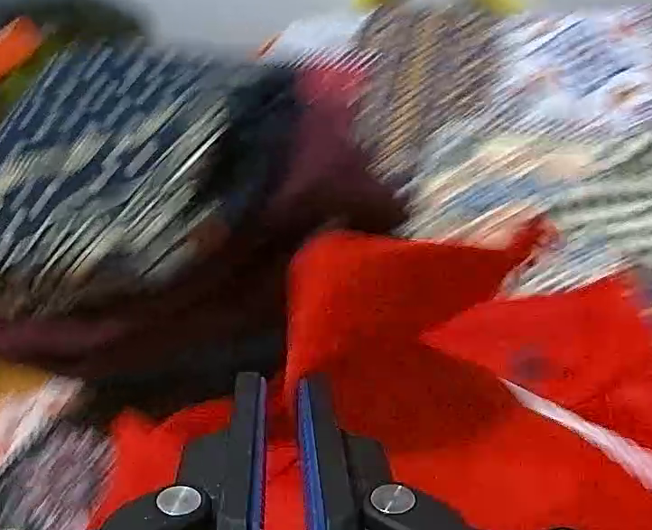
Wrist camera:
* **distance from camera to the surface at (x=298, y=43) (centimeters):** 68.9
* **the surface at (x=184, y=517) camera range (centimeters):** 7.0
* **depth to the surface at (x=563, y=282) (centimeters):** 38.3
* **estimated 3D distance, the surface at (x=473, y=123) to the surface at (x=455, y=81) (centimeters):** 7.7
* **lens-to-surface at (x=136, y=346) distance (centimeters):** 36.1
